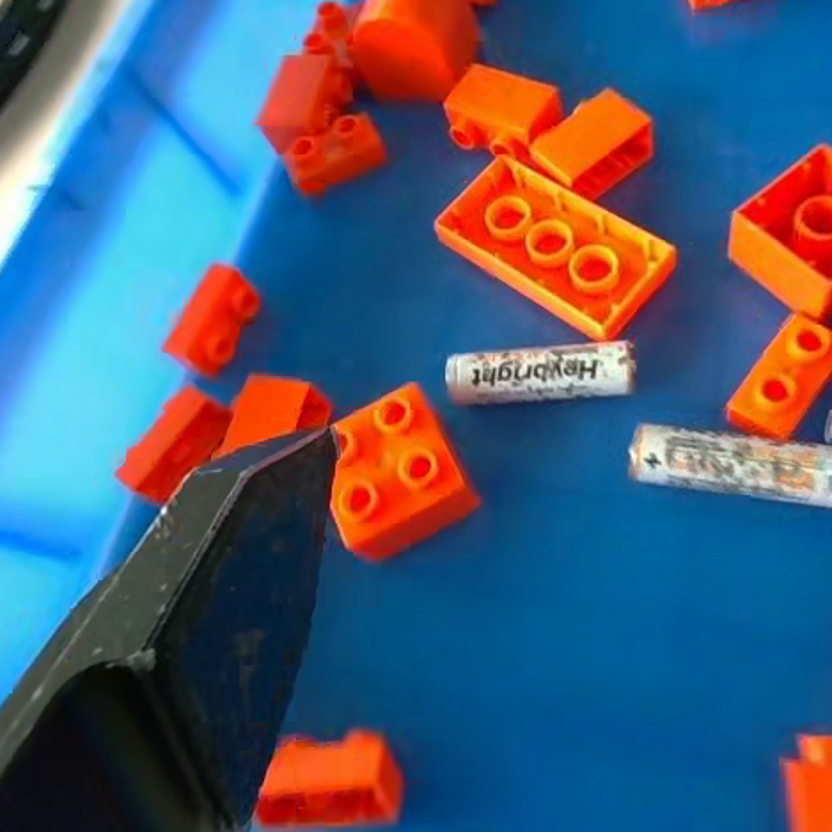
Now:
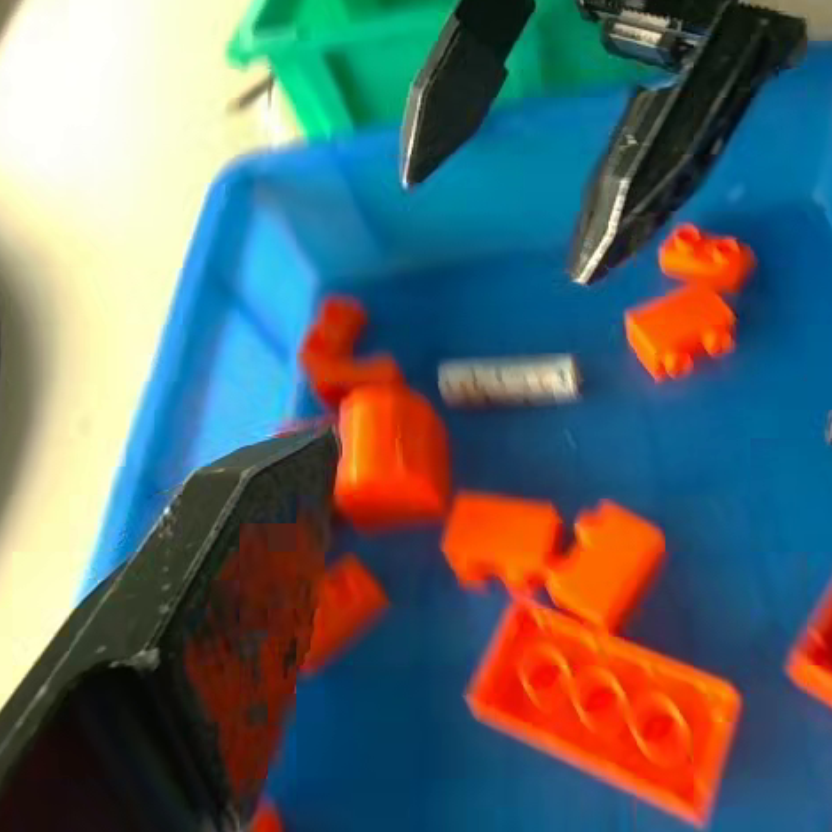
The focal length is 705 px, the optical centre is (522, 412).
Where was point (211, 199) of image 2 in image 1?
out of view
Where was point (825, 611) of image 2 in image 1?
[779, 184]
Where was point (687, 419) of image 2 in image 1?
[713, 46]
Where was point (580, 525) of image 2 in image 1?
[577, 108]
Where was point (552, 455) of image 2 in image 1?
[573, 63]
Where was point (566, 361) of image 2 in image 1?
out of view
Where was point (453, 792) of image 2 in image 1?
[408, 306]
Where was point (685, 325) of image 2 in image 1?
out of view
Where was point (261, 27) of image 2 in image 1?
out of view
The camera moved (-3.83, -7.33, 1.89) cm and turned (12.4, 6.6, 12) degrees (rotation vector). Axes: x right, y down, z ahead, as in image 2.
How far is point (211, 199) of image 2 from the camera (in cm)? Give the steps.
Match in image 1: out of view, so can't triangulate
Depth by eye ≈ 23.8 cm
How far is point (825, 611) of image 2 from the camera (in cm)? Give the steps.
Match in image 1: (779, 184)
Lens distortion: small
Corrected for the turn = (779, 184) rotated by (-12.4, -6.6, -12) degrees = (647, 311)
Disparity in y = 311 - 611 = -300 px
Pixels from centre = 311 - 412 = -101 px
Depth = (focal length * move down - pixels from centre * move ahead) / disparity = (705 * (-7.33) - (-101) * 1.89) / (-300) = (-5167.65 - (-190.89)) / (-300) = -4976.76 / (-300) = 16.6 cm
